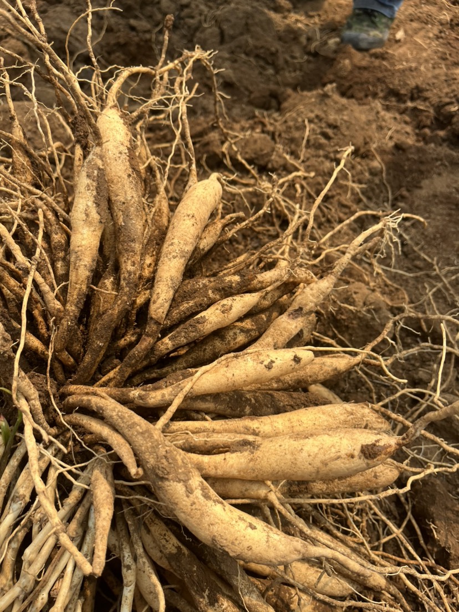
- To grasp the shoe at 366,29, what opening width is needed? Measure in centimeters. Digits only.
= 11.4
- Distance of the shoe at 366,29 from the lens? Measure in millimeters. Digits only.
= 1689
